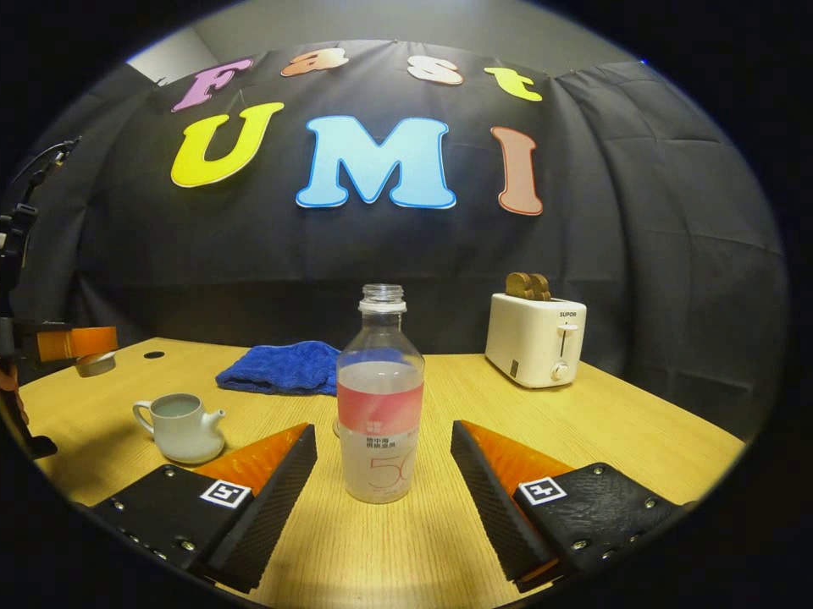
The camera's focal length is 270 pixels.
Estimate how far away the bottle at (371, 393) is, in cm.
16.6
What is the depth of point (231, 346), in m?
0.620
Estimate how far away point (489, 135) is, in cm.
53.4
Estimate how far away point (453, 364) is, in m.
0.545
